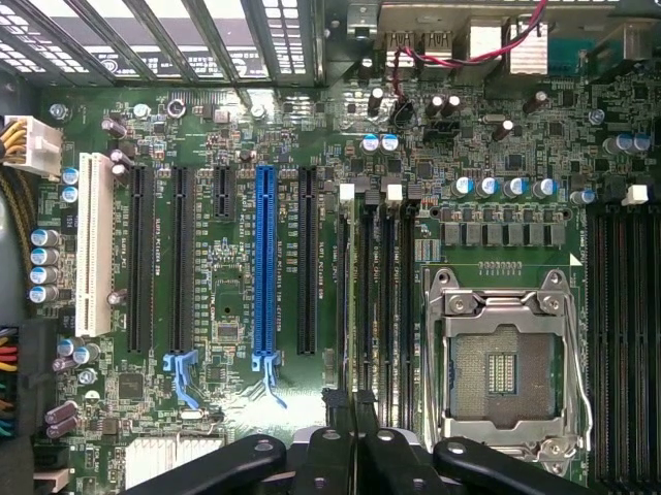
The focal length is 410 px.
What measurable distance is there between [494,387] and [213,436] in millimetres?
142

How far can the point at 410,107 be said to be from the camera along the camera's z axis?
194mm

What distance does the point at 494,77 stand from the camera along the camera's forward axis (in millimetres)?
193

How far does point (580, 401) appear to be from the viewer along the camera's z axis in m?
0.201

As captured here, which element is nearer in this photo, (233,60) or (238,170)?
(233,60)

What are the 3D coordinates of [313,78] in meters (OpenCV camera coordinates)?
(-0.008, -0.086, 0.200)

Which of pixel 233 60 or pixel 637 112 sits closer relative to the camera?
pixel 233 60

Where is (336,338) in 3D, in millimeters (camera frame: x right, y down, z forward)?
(3, 43, 203)

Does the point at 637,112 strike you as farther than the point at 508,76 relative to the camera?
Yes

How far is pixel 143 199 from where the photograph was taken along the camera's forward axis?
201 mm

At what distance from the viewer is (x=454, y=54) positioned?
0.643ft

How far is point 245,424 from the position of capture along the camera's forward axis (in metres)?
0.202

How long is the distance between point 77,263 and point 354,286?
0.132m

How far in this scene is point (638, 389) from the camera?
20.3cm

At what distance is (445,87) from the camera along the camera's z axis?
0.206 metres

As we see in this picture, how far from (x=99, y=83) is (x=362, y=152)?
13.7 cm

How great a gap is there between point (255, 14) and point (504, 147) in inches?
5.32
